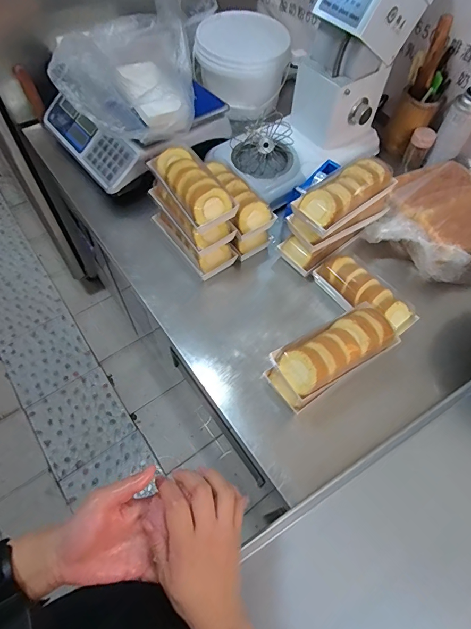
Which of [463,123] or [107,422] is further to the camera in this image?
[107,422]

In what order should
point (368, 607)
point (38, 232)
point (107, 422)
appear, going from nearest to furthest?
point (368, 607) < point (107, 422) < point (38, 232)

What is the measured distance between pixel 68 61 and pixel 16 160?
456mm

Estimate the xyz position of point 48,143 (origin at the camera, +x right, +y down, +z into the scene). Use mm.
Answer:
(-496, -453, 990)

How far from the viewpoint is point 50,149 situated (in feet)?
3.293

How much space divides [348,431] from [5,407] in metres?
1.280

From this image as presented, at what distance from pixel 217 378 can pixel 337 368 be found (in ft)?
0.674

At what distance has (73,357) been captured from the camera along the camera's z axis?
4.788 ft

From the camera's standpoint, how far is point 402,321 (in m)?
0.644

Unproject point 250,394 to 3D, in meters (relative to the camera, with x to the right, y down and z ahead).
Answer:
(0.024, 0.131, 0.618)

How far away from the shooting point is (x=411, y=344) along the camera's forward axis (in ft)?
2.608

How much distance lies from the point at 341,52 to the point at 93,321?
4.315 feet

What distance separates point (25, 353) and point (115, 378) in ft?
1.233

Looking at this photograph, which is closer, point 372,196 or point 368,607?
point 368,607

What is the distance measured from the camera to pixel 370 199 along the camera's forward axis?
2.138 ft

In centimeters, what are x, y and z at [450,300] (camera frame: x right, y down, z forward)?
(47.3, -3.1, 82.2)

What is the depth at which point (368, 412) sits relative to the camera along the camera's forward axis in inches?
24.19

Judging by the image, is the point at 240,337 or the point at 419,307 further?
the point at 419,307

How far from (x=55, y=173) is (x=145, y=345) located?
2.274 ft

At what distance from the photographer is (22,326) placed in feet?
4.978

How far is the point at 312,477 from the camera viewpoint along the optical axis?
1.853 feet

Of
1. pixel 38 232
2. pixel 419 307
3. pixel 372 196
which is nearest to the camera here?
pixel 372 196

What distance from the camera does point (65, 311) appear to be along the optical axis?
5.111 feet
